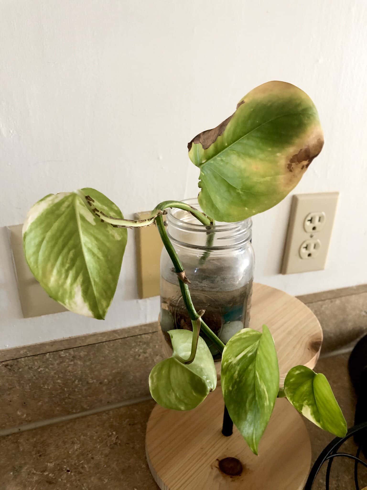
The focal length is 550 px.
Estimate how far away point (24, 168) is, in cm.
64.0
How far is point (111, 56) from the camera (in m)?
0.625
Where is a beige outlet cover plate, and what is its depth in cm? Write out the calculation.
Location: (28, 281)
Edges: (8, 226), (42, 314)
Size in pixels = √((42 - 8)² + (314 - 226)²) = 94 px
True size ≈ 11.7 cm
Depth = focal length × true size / size in pixels = 550 × 11.7 / 94 = 68.5 cm
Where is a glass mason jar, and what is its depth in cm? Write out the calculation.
Location: (208, 275)
Edges: (196, 200), (214, 359)
Size in pixels = √((214 - 196)² + (359 - 200)²) = 160 px
True size ≈ 17.6 cm
Depth = focal length × true size / size in pixels = 550 × 17.6 / 160 = 60.5 cm
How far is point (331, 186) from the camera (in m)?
0.811
